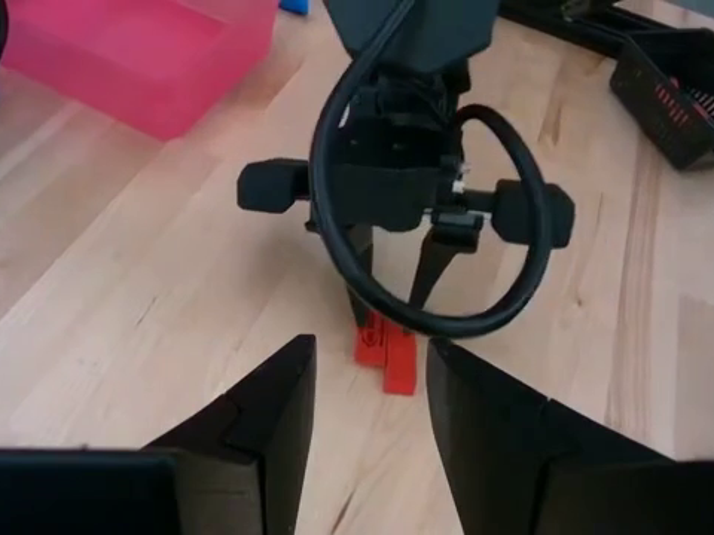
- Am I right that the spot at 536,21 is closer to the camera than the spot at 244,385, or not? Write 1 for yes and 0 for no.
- 0
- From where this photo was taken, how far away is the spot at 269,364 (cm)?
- 8.6 centimetres.
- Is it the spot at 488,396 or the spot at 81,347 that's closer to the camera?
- The spot at 488,396.
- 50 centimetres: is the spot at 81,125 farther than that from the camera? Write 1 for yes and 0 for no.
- 0
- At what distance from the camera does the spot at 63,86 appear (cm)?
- 38.0 centimetres.
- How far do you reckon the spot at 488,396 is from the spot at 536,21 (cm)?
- 61.0 centimetres.
